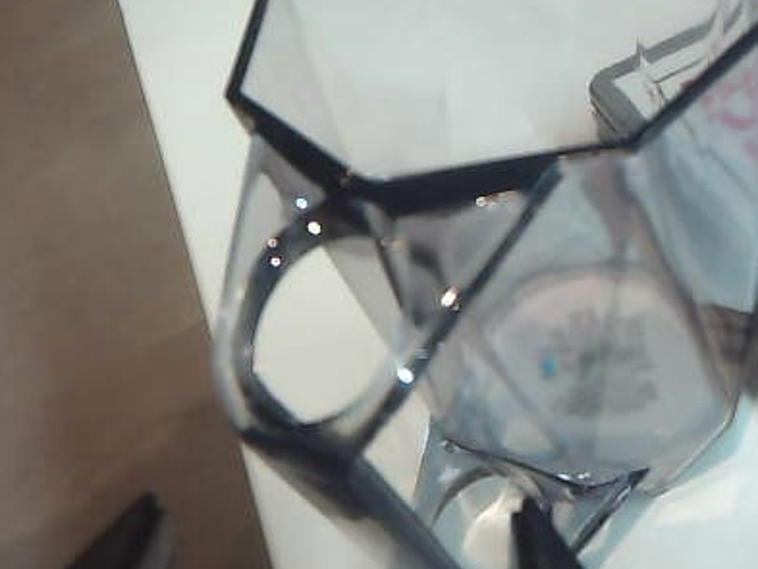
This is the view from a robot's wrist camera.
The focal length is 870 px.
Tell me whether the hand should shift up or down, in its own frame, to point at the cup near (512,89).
Down.
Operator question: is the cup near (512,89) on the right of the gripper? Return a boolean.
True
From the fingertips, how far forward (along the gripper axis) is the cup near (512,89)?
0.181 meters.
